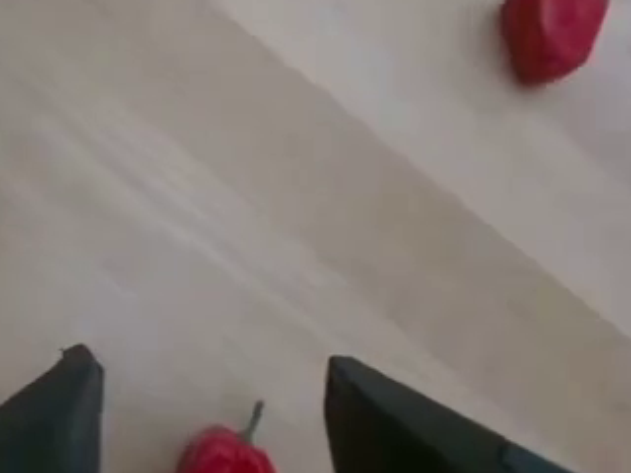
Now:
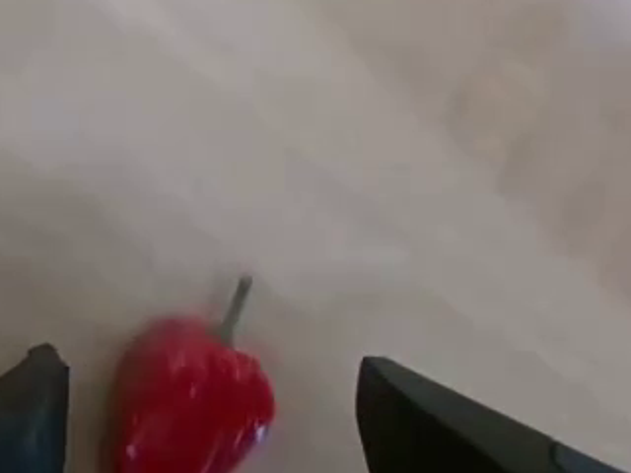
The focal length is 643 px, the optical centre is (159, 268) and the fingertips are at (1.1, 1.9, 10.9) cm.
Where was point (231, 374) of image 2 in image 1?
[250, 461]
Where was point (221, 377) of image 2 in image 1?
[243, 463]
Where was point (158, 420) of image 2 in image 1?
out of view
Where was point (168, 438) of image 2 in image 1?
out of view
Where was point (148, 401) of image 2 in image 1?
out of view
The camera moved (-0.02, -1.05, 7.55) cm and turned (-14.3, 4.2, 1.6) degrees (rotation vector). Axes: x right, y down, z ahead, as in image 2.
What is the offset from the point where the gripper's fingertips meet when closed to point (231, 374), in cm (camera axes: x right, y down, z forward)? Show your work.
Same point in image 1: (250, 461)
Lens distortion: small
Corrected for the turn = (250, 461) rotated by (14.3, -4.2, -1.6) degrees = (202, 292)
Shift in y = 292 - 374 = -82 px
Pixels from centre = 292 - 268 = 24 px
Depth = (focal length · move down - pixels from centre · move ahead) / shift = (643 · (-1.05) - 24 · 7.55) / (-82) = (-675.15 - 181.2) / (-82) = -856.35 / (-82) = 10.4 cm
Right of the camera = (x - centre x) · depth / focal length = (231 - 159) · 10.4 / 643 = 1.2 cm
Down from the camera = (y - centre y) · depth / focal length = (374 - 268) · 10.4 / 643 = 1.7 cm
Offset = (right, down, depth) - fingertips = (1.2, 1.7, 10.4) - (1.1, 1.9, 10.9) = (0.1, -0.2, -0.5) cm
If I closed now, would that point be between the fingertips? yes
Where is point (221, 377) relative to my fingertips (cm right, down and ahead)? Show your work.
Same point in image 1: (243, 463)
Lens distortion: small
Corrected for the turn = (243, 463) rotated by (14.3, -4.2, -1.6) degrees = (196, 294)
Shift in y = 294 - 377 = -83 px
Pixels from centre = 294 - 268 = 26 px
Depth = (focal length · move down - pixels from centre · move ahead) / shift = (643 · (-1.05) - 26 · 7.55) / (-83) = (-675.15 - 196.3) / (-83) = -871.45 / (-83) = 10.5 cm
Right of the camera = (x - centre x) · depth / focal length = (221 - 159) · 10.5 / 643 = 1.0 cm
Down from the camera = (y - centre y) · depth / focal length = (377 - 268) · 10.5 / 643 = 1.8 cm
Offset = (right, down, depth) - fingertips = (1.0, 1.8, 10.5) - (1.1, 1.9, 10.9) = (-0.1, -0.1, -0.4) cm
If I closed now, would that point be between the fingertips? yes
